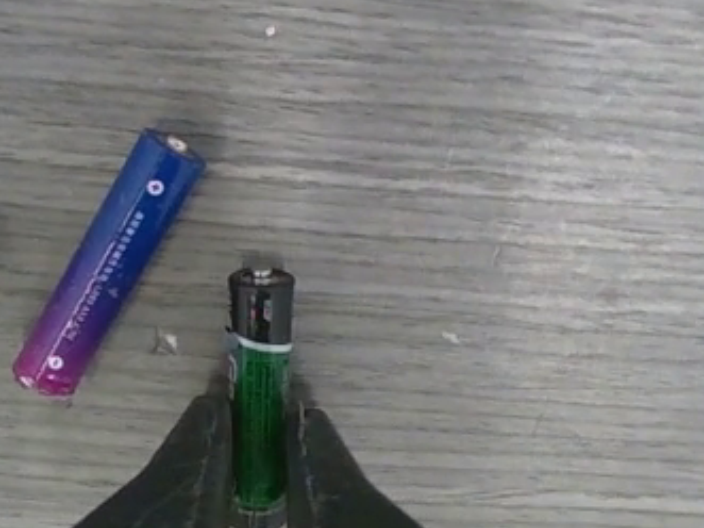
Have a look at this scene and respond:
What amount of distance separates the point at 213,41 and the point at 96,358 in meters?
0.053

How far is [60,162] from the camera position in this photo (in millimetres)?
136

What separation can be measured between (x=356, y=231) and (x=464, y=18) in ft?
0.113

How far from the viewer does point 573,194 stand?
0.144 metres

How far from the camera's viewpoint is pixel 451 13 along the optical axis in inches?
5.31

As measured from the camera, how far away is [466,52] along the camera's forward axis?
0.136 m

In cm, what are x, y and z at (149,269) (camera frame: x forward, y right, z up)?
(14.1, -3.2, -0.1)

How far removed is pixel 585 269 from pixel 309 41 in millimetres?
55

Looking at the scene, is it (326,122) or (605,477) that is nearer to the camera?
(326,122)

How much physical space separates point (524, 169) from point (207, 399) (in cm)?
6.0

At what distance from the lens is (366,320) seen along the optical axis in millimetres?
147

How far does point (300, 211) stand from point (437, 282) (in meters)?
0.024

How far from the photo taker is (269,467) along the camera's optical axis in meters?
0.141

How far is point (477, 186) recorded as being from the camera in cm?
14.2

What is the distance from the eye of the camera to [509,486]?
0.157 meters

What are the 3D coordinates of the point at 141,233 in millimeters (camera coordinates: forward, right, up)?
(131, -30, 4)

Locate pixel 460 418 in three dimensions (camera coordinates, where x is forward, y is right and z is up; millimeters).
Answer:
(153, 18, -26)

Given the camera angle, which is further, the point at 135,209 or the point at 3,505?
the point at 3,505

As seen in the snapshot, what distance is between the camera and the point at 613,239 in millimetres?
146

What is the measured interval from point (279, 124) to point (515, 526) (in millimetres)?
80

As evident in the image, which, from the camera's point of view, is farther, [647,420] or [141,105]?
[647,420]
